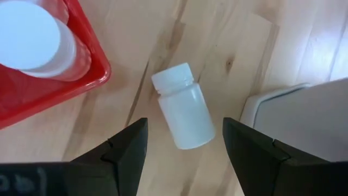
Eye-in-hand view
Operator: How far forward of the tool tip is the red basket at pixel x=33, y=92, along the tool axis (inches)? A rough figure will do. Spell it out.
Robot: Two inches
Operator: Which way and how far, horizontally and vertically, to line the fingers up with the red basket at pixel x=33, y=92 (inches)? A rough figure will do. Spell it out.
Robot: Left five inches, up zero inches
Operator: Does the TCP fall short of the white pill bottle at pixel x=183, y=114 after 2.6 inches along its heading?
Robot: No
